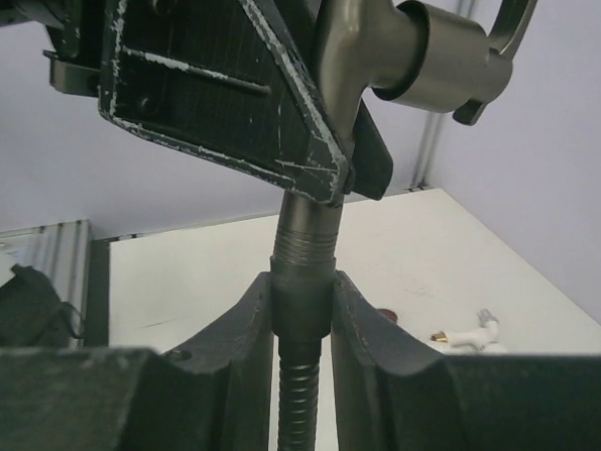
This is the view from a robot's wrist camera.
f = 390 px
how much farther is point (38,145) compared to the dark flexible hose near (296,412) 50.7 cm
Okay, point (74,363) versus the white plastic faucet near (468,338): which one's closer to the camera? point (74,363)
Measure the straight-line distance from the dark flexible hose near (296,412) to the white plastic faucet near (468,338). 47.4 cm
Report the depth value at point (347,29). 10.3 cm
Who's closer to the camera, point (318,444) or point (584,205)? point (318,444)
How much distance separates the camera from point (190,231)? 72.9 cm
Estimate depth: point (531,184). 66.9 cm
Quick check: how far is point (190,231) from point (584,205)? 65.3 cm
